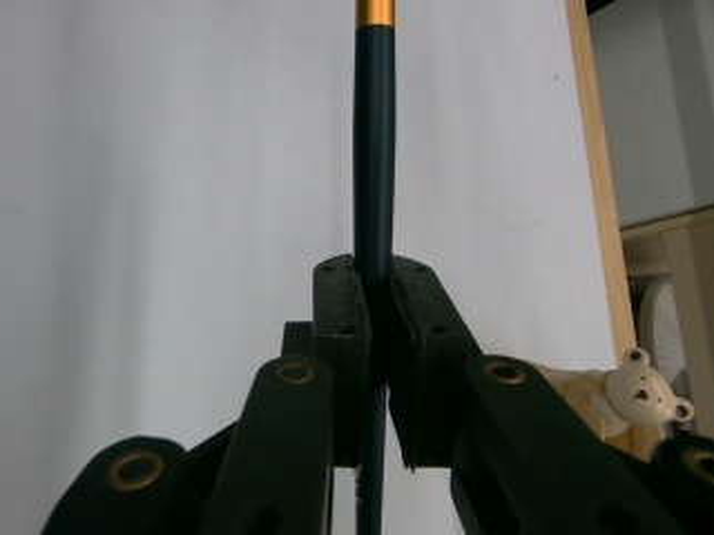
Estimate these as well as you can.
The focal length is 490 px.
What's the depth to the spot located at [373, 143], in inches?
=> Roughly 3.3 inches
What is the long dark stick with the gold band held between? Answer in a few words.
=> The black gripper's jaws
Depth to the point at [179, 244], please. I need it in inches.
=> Roughly 7.7 inches
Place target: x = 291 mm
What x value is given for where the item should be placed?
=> The given x value is 291 mm.
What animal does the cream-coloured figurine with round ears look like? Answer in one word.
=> Bear
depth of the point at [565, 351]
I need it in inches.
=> Roughly 14.5 inches
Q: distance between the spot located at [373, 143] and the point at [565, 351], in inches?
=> Roughly 13.1 inches
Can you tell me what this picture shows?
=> A black robotic gripper holds a slim dark stick with a gold band over a white surface with a wooden edge, with a small cream animal figurine at the right.
